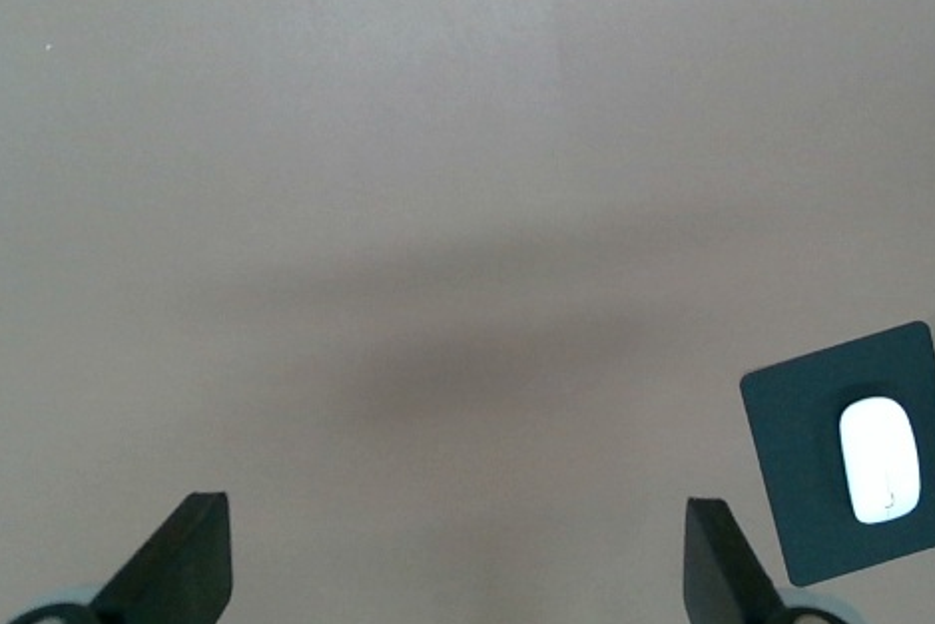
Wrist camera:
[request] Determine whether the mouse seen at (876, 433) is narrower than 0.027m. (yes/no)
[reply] no
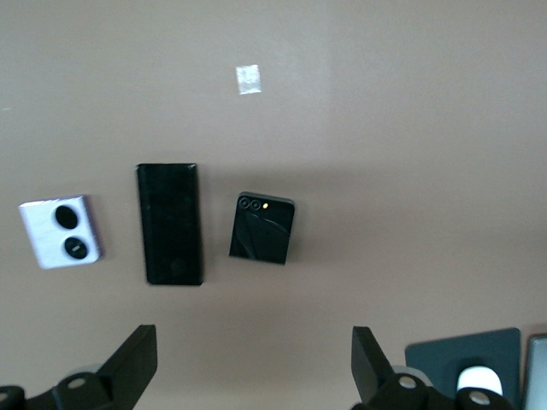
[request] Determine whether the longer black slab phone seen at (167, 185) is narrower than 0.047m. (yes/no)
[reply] no
